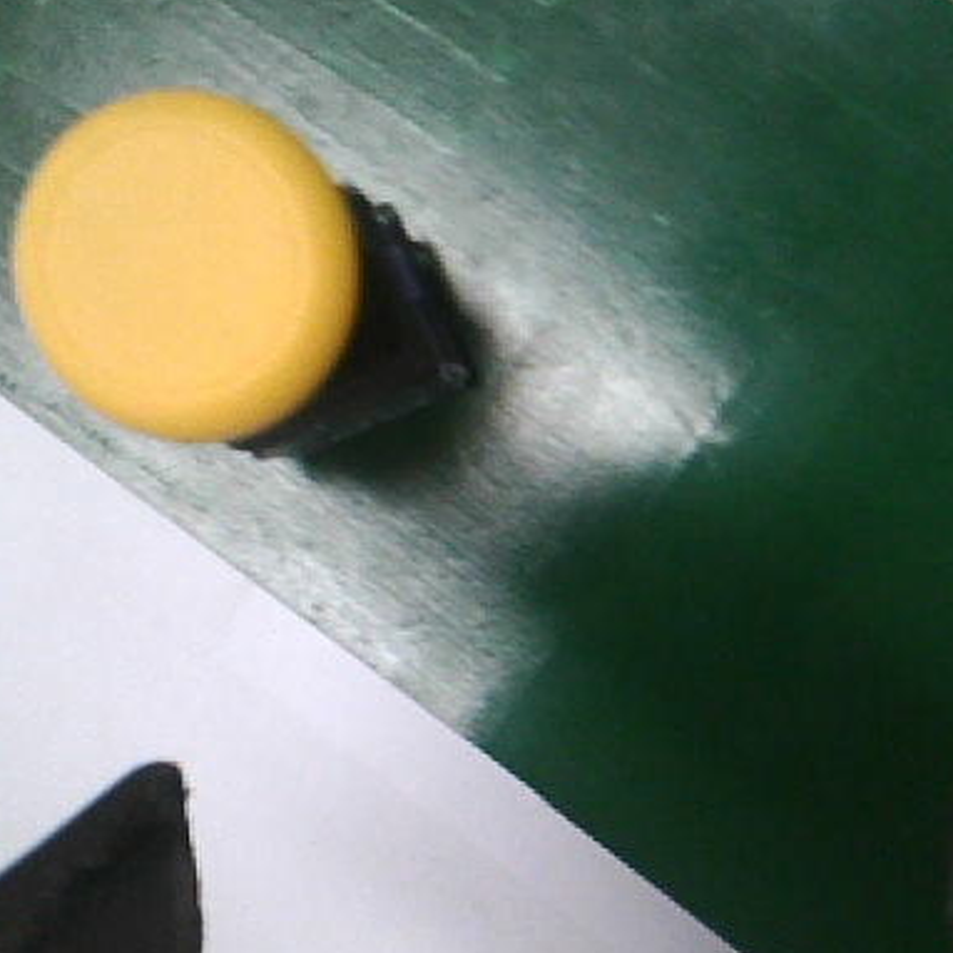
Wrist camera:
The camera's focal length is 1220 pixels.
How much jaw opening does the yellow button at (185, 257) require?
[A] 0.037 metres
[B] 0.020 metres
A

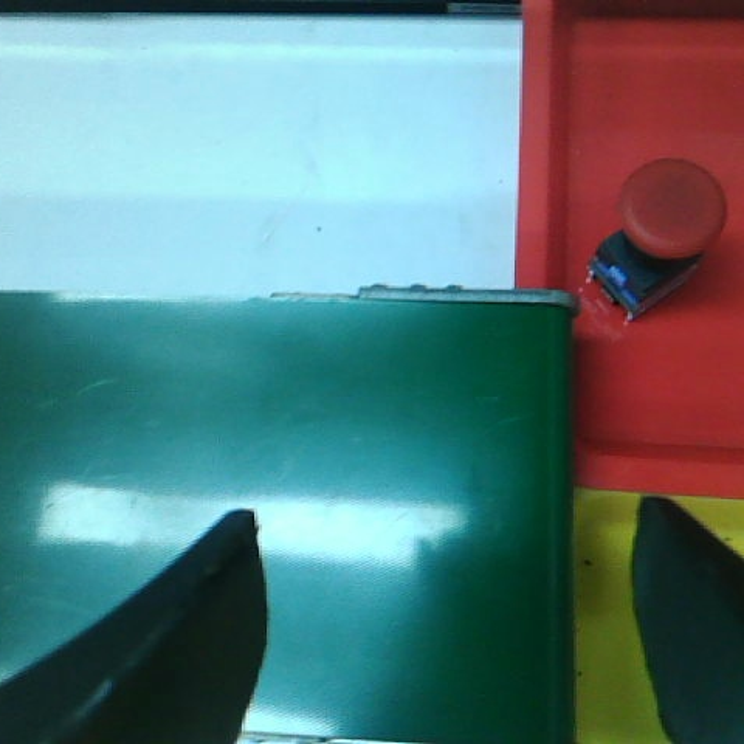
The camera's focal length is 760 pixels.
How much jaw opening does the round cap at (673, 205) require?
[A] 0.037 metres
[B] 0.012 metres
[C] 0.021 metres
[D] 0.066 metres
A

